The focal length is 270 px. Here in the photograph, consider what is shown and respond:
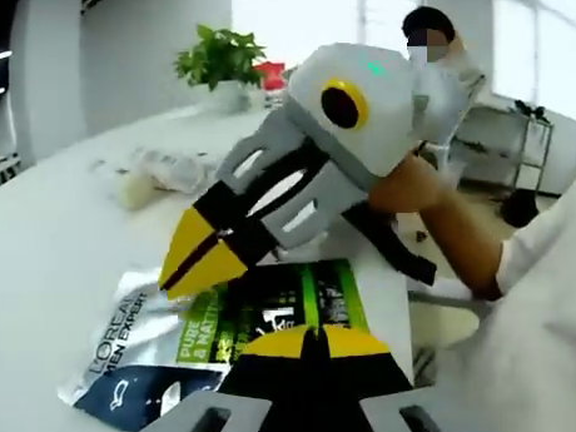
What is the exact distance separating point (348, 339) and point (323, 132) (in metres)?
0.11

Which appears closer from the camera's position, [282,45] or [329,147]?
[329,147]

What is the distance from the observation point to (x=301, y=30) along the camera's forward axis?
192.3 centimetres

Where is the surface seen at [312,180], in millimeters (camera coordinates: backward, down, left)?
(-164, -22, -15)

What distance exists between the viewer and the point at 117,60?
2216 mm

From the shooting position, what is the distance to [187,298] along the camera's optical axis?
15.0 cm

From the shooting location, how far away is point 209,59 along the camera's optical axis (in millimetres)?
805

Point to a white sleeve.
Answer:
[560, 316]

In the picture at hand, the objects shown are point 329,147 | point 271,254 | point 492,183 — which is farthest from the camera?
point 492,183

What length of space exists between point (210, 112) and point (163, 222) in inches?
30.42

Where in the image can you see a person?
[436, 53]

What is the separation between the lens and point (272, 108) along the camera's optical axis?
1.00 m

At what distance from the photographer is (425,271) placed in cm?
16.5

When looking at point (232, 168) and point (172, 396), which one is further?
point (232, 168)

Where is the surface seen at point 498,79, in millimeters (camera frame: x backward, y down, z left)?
(-1585, -1228, -1875)

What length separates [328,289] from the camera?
15.6cm

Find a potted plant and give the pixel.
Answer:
[223, 59]

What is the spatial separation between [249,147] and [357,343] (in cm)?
12.9

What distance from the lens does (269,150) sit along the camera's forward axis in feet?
0.55

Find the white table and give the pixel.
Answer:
(21,253)

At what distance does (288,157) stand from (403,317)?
0.12 metres
